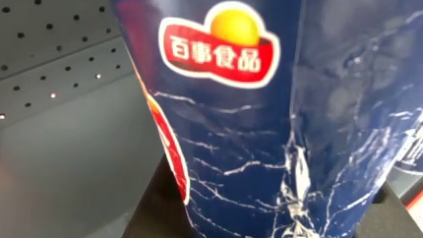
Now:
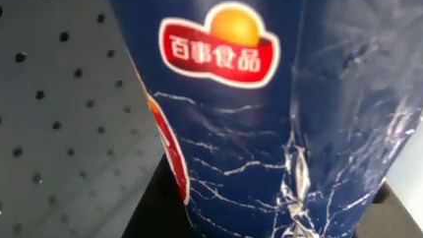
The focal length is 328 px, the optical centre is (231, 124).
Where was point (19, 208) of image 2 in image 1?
[112, 19]
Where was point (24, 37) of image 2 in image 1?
out of view
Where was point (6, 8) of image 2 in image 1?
out of view
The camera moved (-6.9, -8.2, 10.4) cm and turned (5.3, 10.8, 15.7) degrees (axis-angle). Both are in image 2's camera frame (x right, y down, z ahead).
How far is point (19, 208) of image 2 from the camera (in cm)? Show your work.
Same point in image 1: (112, 19)
Lens distortion: small
With the camera's turn undone = (112, 19) rotated by (-5.3, -10.8, -15.7) degrees = (17, 90)
Shift in y = 90 - 208 = -118 px
Pixels from centre = 90 - 124 = -34 px
Depth = (focal length * move down - pixels from centre * move ahead) / shift = (328 * (-8.2) - (-34) * 10.4) / (-118) = (-2689.6 - (-353.6)) / (-118) = -2336 / (-118) = 19.8 cm
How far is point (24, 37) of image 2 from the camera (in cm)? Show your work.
Same point in image 1: out of view, so can't triangulate
Depth by eye: about 15.8 cm
